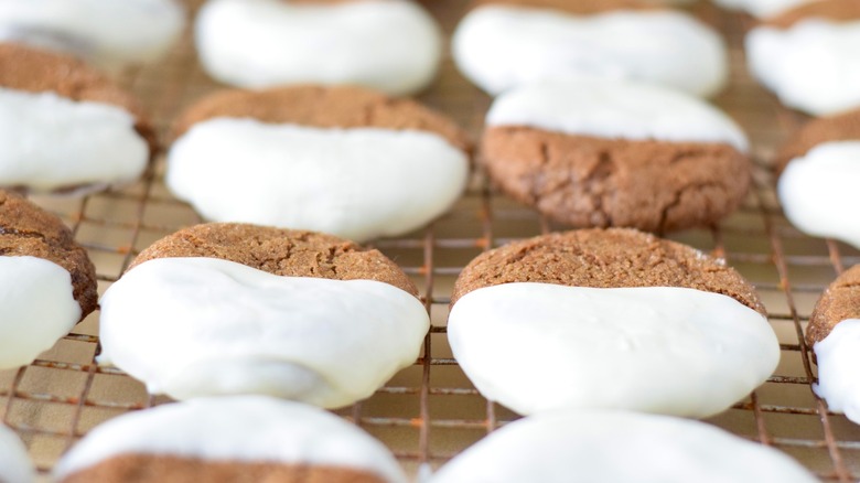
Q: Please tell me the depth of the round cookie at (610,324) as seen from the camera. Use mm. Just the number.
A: 283
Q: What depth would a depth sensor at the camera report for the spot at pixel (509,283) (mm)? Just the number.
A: 294
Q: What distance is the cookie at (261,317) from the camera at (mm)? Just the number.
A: 275
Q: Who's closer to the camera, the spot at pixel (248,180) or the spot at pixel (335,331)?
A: spot at pixel (335,331)
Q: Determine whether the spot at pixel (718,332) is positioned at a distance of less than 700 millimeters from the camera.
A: yes
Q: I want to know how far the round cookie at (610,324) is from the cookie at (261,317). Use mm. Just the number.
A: 69
